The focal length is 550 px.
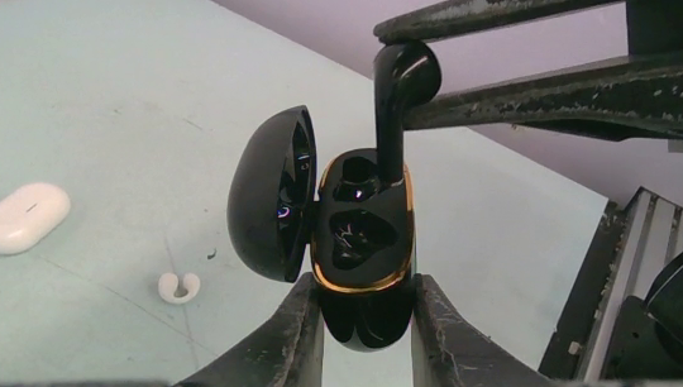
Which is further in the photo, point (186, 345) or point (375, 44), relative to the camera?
point (375, 44)

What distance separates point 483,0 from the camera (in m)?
0.107

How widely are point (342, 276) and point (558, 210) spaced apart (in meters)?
0.501

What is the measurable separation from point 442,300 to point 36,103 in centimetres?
52.1

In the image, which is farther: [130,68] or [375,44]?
[375,44]

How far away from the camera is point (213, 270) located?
0.408 m

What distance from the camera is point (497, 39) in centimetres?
63.7

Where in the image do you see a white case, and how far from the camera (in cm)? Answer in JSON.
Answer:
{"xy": [22, 216], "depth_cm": 39.0}

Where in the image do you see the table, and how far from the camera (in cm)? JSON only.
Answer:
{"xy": [33, 82], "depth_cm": 55.3}

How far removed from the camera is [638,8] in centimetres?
10.8

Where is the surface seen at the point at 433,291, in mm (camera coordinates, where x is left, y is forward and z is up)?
(-22, 127, -23)

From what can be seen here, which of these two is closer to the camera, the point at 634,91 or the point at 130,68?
the point at 634,91

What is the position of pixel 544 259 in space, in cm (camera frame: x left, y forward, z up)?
(-19.0, 49.2, -6.2)

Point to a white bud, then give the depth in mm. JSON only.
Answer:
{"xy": [177, 286], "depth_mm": 386}

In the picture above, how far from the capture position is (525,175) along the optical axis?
0.599 meters

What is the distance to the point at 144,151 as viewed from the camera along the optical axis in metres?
0.504

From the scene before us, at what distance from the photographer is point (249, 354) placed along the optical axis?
0.299ft

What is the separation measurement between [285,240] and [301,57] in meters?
0.629

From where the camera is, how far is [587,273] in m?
0.496

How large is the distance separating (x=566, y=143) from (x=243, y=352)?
2.082ft
